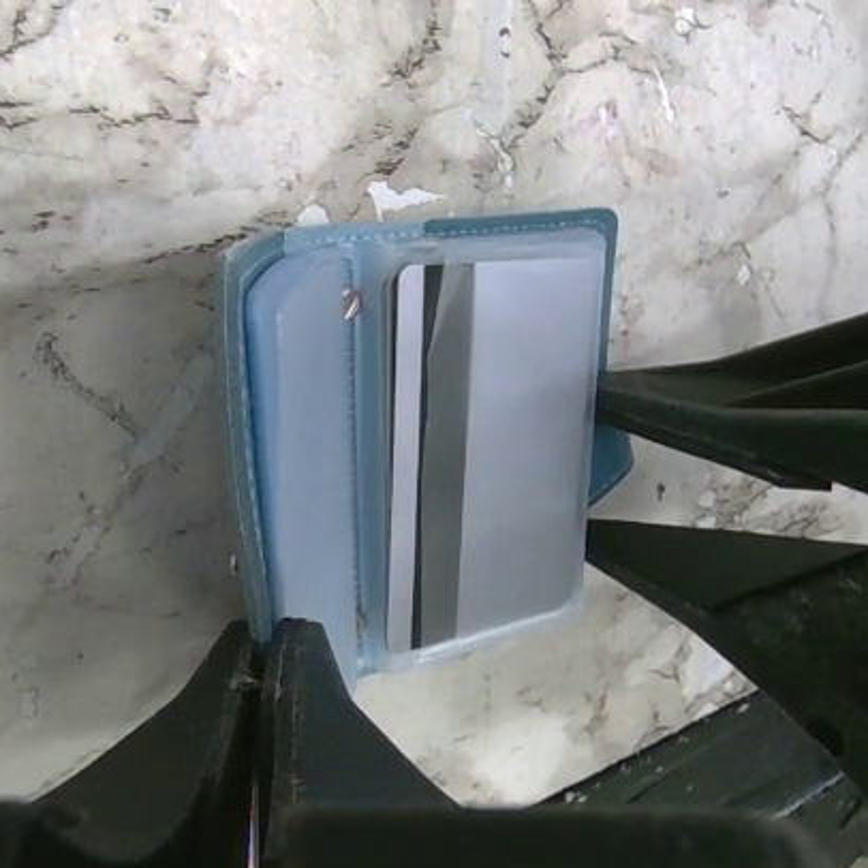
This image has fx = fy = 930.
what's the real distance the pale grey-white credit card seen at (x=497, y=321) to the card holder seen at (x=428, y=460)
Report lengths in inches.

1.3

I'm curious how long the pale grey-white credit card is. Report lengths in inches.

3.4

